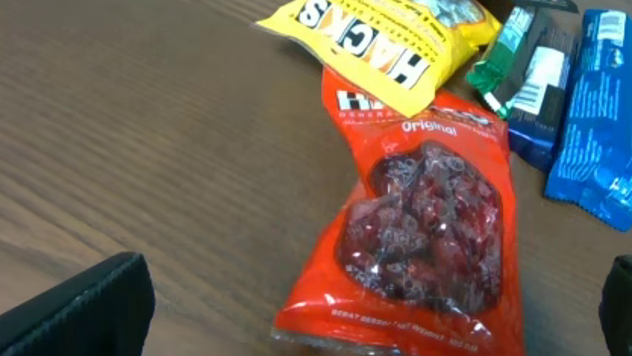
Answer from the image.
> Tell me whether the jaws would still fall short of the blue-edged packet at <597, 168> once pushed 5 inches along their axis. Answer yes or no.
yes
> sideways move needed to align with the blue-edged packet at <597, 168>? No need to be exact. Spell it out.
five inches to the right
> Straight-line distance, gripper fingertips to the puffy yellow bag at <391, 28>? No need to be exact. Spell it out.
eight inches
